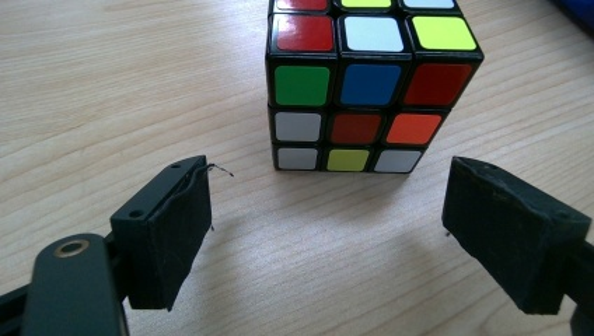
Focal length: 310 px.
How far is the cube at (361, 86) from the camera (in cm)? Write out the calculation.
Physical size ≈ 5.0 cm
Edges: (268, 86), (464, 86)
Size in the image = 464 − 268 = 196 px
Depth = focal length × physical size ÷ size in the image = 310 × 5.0 ÷ 196 = 7.9 cm
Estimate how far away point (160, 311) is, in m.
0.10
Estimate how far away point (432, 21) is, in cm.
7.9
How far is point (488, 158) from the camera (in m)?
0.13
